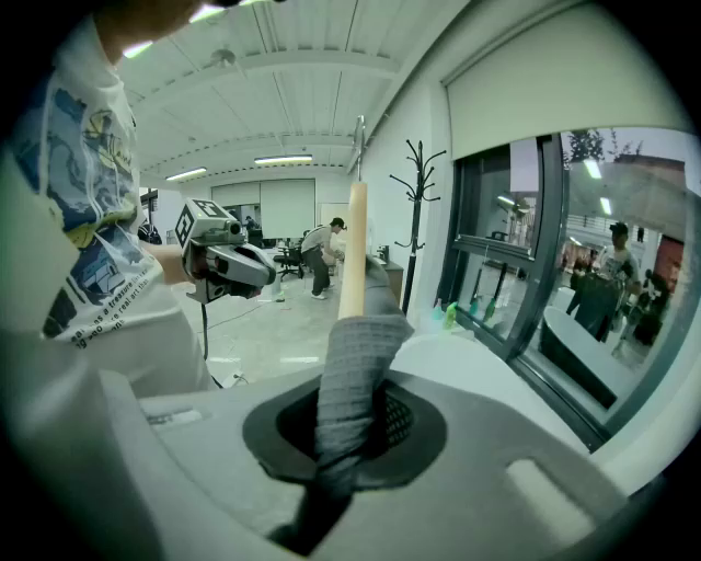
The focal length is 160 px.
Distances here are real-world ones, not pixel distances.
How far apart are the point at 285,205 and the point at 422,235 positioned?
445.0 centimetres

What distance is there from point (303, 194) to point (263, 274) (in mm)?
5086

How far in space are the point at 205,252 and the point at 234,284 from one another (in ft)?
0.212

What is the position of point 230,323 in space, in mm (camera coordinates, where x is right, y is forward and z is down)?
(-1526, 1773, 545)

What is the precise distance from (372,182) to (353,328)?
3.065 m

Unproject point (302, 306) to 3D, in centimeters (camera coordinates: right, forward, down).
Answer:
(-71.7, 234.4, 37.7)

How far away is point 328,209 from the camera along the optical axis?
440.6 cm

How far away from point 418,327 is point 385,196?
1735mm

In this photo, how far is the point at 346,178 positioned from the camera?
4.338m

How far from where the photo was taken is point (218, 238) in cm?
20.0

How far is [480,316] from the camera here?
1.288m

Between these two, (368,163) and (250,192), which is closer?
(368,163)

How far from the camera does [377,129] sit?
7.072 ft

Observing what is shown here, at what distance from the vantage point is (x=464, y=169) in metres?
1.016

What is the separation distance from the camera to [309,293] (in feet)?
9.100

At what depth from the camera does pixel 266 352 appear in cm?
142.9

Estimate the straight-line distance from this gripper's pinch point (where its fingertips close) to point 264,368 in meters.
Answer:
1.532

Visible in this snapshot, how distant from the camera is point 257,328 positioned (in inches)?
69.48

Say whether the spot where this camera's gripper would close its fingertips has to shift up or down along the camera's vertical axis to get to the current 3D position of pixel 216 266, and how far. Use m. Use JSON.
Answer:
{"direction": "up", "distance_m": 0.071}

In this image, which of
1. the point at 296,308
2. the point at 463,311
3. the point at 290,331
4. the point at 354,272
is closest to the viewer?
the point at 354,272

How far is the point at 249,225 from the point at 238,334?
4065mm

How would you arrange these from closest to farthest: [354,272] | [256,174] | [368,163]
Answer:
[354,272]
[368,163]
[256,174]

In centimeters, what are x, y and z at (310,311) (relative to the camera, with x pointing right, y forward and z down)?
(-56.8, 220.6, 42.9)

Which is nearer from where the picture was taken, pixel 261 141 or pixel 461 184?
pixel 461 184

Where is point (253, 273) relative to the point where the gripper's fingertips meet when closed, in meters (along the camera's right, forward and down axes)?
(-0.118, 0.085, -0.062)

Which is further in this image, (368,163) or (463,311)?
(368,163)

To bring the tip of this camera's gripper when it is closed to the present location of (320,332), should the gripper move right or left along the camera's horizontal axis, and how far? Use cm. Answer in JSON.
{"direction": "left", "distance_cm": 34.7}
